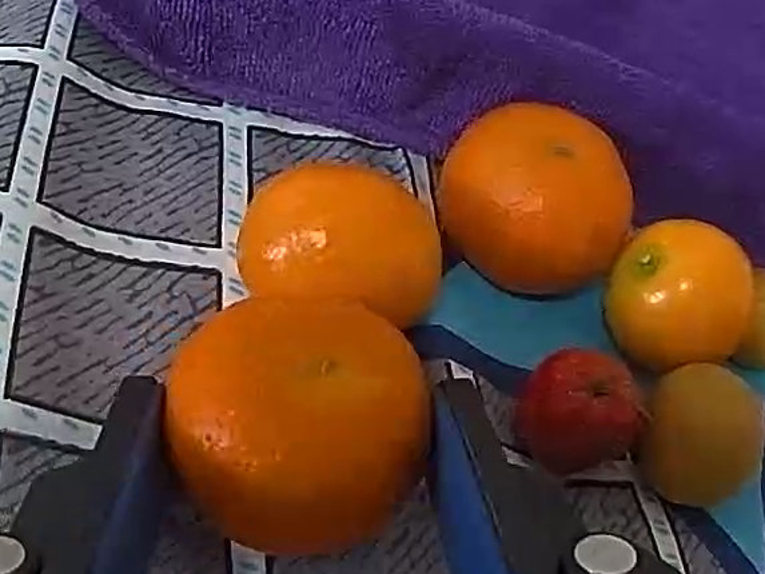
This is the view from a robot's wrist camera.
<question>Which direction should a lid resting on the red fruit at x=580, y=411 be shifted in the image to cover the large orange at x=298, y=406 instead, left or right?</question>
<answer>left</answer>
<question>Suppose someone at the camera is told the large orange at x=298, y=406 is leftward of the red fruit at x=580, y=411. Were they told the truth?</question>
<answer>yes</answer>
